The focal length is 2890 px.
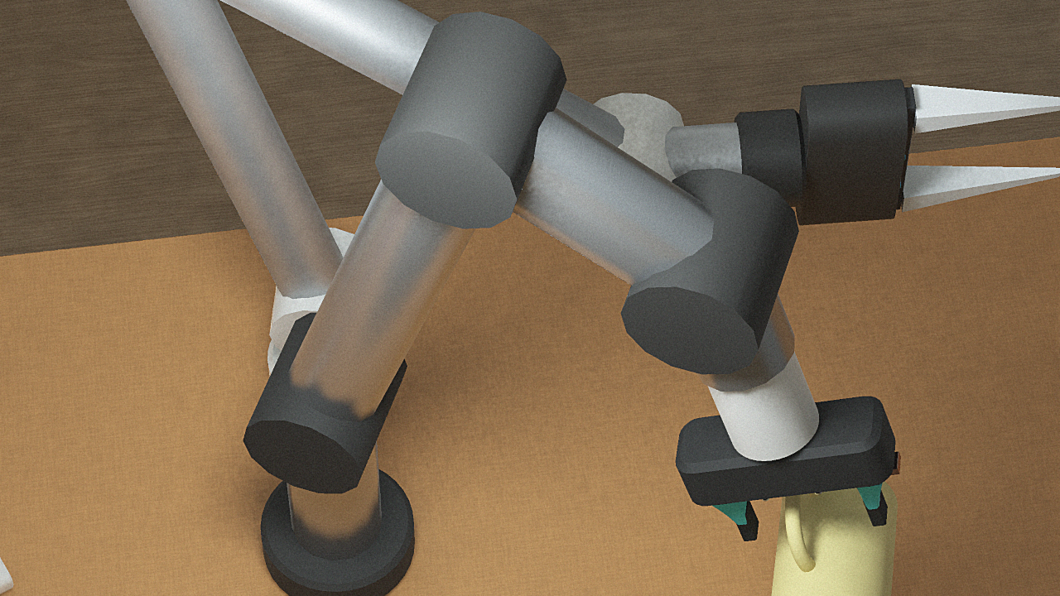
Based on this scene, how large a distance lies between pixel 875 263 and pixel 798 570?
45.0 centimetres

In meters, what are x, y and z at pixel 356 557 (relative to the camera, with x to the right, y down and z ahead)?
(-0.122, 0.183, 2.035)

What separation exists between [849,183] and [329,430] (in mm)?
372

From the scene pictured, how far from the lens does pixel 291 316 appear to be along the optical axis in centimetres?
203.4

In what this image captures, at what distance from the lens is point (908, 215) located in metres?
2.25

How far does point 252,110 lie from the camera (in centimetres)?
188.5

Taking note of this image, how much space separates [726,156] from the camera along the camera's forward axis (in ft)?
6.06

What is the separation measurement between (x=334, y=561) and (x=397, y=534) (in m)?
0.05

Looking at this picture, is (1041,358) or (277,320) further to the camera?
(1041,358)

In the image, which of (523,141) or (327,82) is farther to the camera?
(327,82)

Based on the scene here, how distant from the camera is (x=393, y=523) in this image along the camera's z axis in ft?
6.73

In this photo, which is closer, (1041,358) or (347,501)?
(347,501)

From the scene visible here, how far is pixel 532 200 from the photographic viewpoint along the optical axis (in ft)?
5.33

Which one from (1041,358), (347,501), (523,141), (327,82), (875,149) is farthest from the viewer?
(327,82)

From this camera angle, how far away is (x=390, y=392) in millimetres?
1920

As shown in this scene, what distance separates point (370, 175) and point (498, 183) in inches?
57.47

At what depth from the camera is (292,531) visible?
2046 millimetres

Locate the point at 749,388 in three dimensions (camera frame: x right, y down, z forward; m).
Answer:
(0.131, 0.054, 1.724)

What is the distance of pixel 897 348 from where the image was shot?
2.18 metres

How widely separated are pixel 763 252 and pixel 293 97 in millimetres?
1485

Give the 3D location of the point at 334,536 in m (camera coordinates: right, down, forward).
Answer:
(-0.136, 0.166, 2.007)

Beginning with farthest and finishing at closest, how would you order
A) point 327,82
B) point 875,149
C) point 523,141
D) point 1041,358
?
1. point 327,82
2. point 1041,358
3. point 875,149
4. point 523,141

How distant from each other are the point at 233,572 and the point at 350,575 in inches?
3.77
